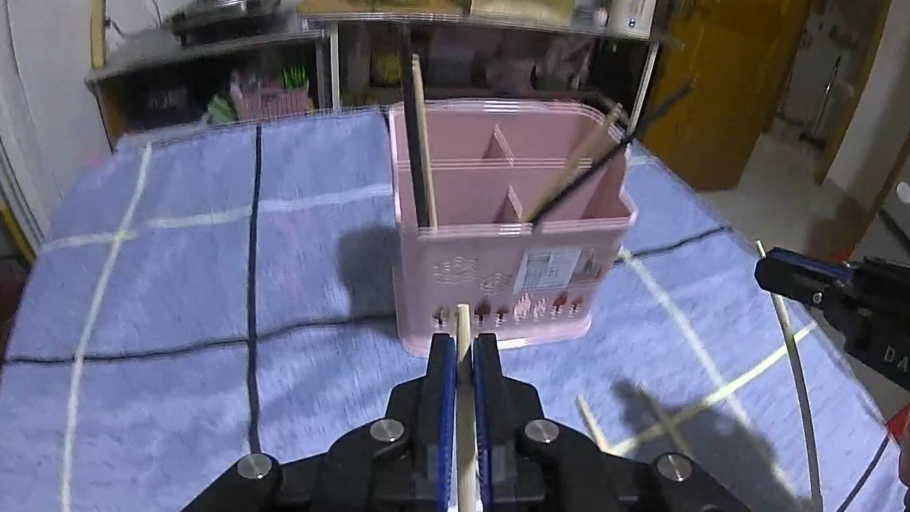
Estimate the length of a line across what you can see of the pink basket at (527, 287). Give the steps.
Physical size ≈ 17.4 cm
Edge pixels: (510, 101), (519, 345)
Size in the image = √((519 − 510)² + (345 − 101)²) = 244 px
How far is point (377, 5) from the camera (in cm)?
102.9
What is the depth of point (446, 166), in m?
0.253
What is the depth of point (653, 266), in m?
0.377
